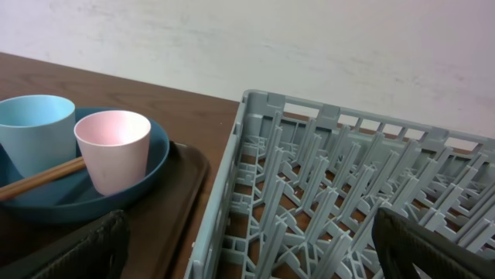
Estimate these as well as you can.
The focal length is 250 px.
To place a cup beside the pink cup at (112, 131) on the side away from the light-blue cup at (36, 115), should it go left or right of the pink cup at (112, 131) in the image?
=> right
Say someone nudges the pink cup at (112, 131) straight toward the middle of the picture. Would it slide right or left?
=> right
